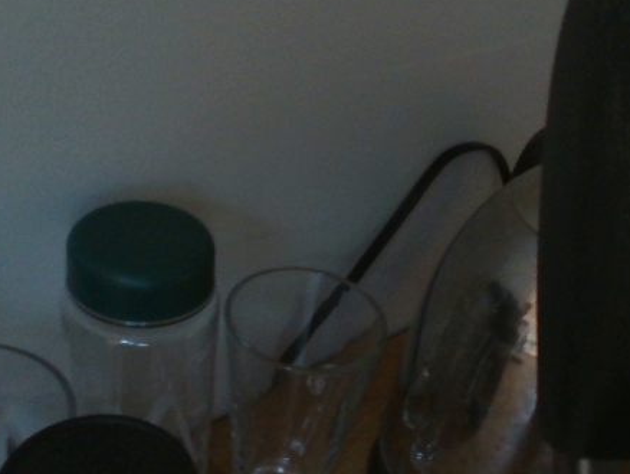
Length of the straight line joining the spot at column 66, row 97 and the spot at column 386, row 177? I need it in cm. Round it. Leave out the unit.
23

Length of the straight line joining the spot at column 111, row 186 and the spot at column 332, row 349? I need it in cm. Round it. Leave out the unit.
15

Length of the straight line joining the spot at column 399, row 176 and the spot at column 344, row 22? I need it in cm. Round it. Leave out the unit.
13

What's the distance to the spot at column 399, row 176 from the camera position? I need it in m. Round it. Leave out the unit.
0.56

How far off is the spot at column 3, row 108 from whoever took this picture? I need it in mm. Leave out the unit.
381

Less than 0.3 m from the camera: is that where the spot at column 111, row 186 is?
no

